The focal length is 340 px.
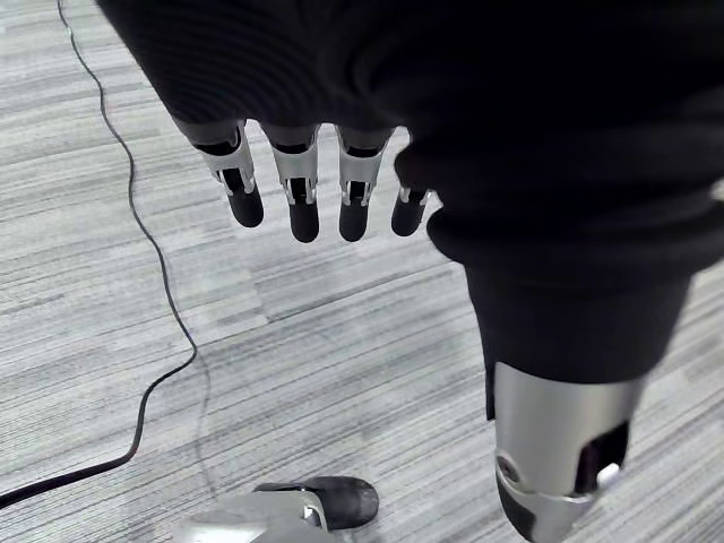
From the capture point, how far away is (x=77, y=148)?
71.8 cm

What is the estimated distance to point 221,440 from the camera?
0.519 meters

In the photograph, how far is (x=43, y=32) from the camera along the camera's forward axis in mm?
778

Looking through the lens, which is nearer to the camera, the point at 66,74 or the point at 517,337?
the point at 517,337

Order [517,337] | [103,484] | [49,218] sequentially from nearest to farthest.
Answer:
[517,337], [103,484], [49,218]

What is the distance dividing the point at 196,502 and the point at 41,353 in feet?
1.153

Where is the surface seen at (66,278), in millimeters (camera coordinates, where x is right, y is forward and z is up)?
(-537, 602, 7)

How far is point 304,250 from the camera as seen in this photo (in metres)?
0.668

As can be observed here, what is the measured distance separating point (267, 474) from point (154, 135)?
2.391 feet

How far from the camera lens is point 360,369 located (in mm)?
582

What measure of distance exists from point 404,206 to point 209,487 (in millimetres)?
538

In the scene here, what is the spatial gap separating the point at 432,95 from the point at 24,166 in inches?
38.68

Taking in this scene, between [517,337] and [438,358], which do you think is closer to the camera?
[517,337]

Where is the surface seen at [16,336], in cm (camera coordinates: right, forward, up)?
(-58.0, 55.5, -8.8)

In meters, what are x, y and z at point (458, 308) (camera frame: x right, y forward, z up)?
(0.167, 0.647, -0.048)

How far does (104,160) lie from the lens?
0.713m

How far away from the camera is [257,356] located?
1.885 ft

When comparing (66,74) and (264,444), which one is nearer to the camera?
(264,444)

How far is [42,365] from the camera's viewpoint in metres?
0.540

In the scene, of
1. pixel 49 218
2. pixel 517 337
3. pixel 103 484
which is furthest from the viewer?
pixel 49 218

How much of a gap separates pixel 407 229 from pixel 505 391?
104mm

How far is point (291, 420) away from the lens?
53.9cm

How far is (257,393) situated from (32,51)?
3.043 feet
